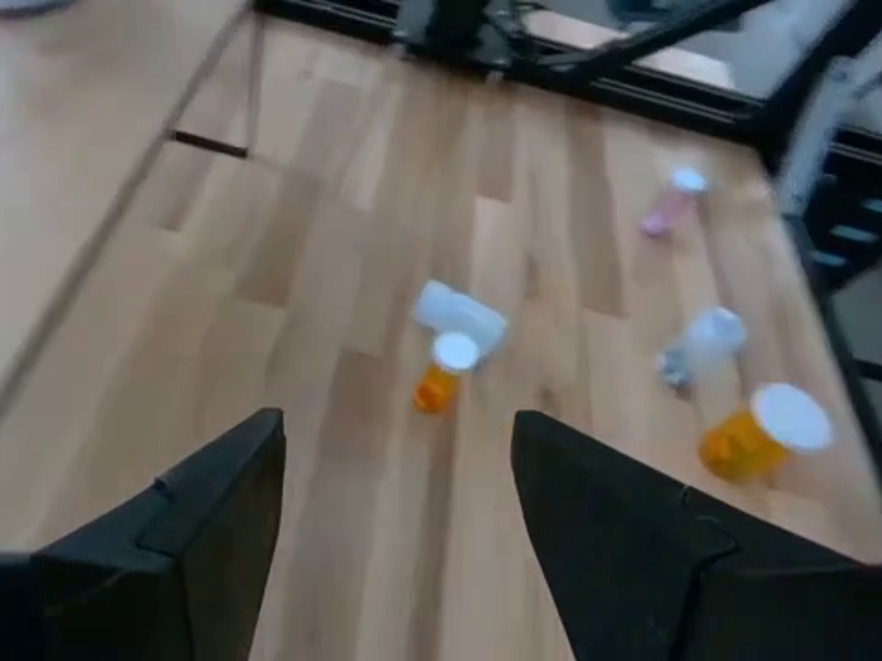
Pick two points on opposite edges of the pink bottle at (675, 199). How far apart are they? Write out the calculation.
Physical size ~ 6.4 cm
Endpoints: (652, 235), (695, 171)
Apparent size = sqrt((695 - 652)**2 + (235 - 171)**2) = 77 px
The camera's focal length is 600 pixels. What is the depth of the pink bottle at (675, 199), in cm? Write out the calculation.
Depth = focal length * physical size / apparent size = 600 * 6.4 / 77 = 49.9 cm
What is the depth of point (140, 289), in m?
0.409
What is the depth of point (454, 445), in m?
0.384
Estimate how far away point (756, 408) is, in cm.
36.6
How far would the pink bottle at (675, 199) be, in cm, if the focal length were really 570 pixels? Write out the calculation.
Depth = focal length * physical size / apparent size = 570 * 6.4 / 77 = 47.4 cm
